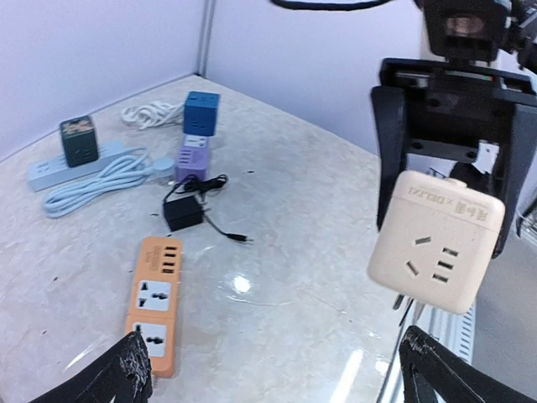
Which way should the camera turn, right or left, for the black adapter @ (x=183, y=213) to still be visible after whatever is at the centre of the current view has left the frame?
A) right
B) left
B)
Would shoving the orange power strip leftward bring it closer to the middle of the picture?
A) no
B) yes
A)
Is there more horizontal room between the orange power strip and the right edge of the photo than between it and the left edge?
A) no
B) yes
B)
